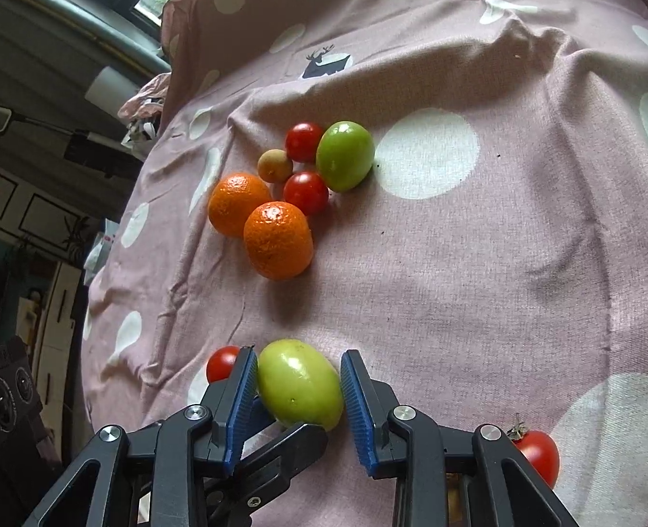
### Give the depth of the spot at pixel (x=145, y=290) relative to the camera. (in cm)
roughly 27.4 centimetres

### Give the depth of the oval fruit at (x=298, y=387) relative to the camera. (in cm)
roughly 11.4 centimetres

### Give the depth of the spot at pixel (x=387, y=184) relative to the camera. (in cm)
roughly 16.8 centimetres

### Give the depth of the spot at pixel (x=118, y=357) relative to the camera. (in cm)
roughly 23.3 centimetres

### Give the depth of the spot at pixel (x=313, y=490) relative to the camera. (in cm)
roughly 10.9 centimetres

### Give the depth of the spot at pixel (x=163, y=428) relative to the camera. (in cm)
roughly 6.4 centimetres

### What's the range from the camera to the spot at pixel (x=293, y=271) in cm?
roughly 15.7 centimetres

